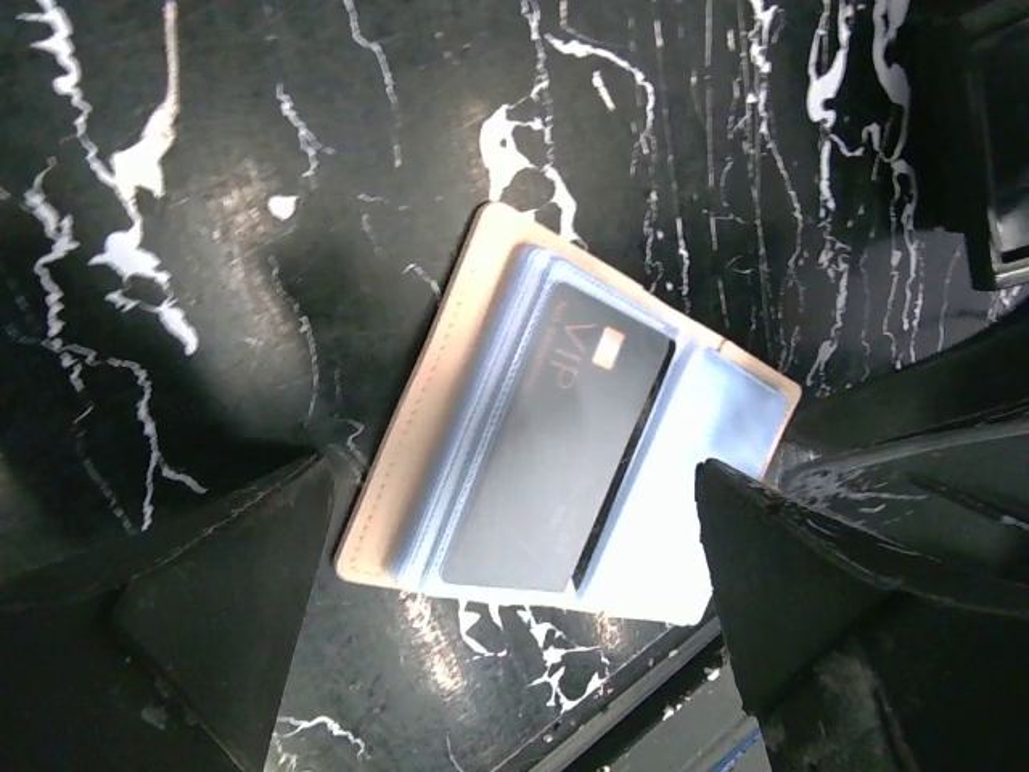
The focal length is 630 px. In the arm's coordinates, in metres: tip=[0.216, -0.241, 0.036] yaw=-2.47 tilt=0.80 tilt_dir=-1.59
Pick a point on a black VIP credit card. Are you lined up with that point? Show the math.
Black VIP credit card: at (595, 365)
Where the gripper would land if lowered straight down: (476, 453)
Gap right in the image ≈ 0.038 m
Gap up in the image ≈ 0.019 m
Image right, in the arm's axes = (cos(yaw), sin(yaw)) = (cos(-2.47), sin(-2.47)) = (-0.783, -0.622)
Image up, in the arm's axes = (-sin(yaw), cos(yaw)) = (0.622, -0.783)
Move = gap right · image right + gap up · image up = 0.038 · (-0.783, -0.622) + 0.019 · (0.622, -0.783) = (-0.018, -0.039) m
New position = tip + move = (0.216, -0.241) + (-0.018, -0.039) = (0.198, -0.280) m
Length of the move = √((-0.018)² + (-0.039)²) = 0.043 m
Lined up (within 0.02 m)? 0.043 ≥ 0.02, so no
